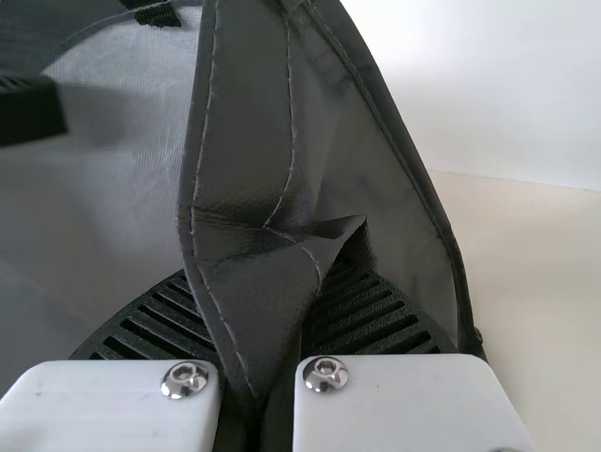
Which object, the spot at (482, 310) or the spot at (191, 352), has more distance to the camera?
spot at (482, 310)

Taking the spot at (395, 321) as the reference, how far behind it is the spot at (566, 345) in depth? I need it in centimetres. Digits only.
25.1

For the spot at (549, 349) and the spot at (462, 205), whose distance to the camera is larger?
spot at (462, 205)

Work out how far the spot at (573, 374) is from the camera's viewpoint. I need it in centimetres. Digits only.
32.2

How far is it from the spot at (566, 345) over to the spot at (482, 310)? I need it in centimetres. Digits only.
7.4

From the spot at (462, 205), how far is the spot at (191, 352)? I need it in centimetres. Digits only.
43.6

